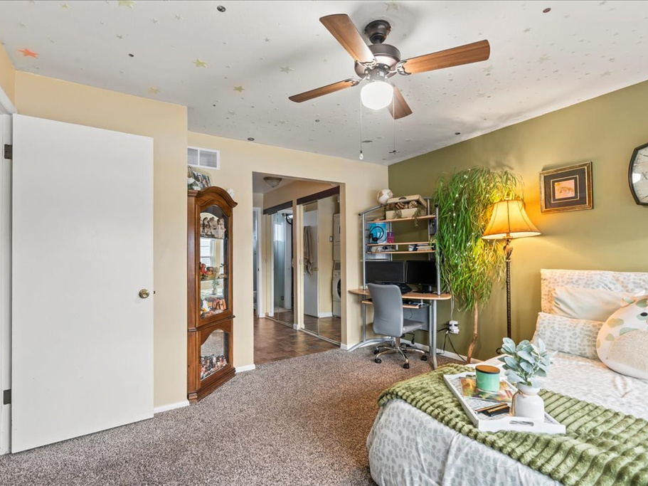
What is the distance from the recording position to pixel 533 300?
3.02 m

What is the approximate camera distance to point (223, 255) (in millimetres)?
3312

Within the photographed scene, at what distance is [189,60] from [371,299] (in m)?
2.80

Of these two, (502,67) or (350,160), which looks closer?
(502,67)

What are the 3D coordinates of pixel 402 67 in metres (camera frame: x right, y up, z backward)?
(0.41, 0.91, -1.74)

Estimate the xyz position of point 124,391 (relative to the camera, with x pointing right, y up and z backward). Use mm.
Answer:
(-1403, -1043, -2350)

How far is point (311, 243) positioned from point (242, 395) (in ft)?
12.4

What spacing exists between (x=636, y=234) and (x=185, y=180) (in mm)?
3438

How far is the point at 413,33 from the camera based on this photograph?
1.86 meters

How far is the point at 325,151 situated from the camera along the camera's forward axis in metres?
3.97

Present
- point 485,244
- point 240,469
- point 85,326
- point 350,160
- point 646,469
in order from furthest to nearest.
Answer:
point 350,160
point 485,244
point 85,326
point 240,469
point 646,469

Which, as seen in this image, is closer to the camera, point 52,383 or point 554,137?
point 52,383

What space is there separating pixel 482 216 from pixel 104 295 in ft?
10.6

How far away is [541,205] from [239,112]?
2773mm

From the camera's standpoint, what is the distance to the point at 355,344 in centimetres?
427

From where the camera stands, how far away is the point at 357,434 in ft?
7.31

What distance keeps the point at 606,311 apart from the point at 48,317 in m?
3.67

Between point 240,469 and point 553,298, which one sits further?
point 553,298

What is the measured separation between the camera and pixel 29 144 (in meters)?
2.09

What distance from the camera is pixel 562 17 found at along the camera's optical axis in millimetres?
1743

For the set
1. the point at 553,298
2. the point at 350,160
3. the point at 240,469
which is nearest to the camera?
the point at 240,469

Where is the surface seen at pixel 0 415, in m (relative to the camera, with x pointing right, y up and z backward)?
(-1.96, -1.04, -2.03)

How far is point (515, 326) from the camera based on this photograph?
3133mm
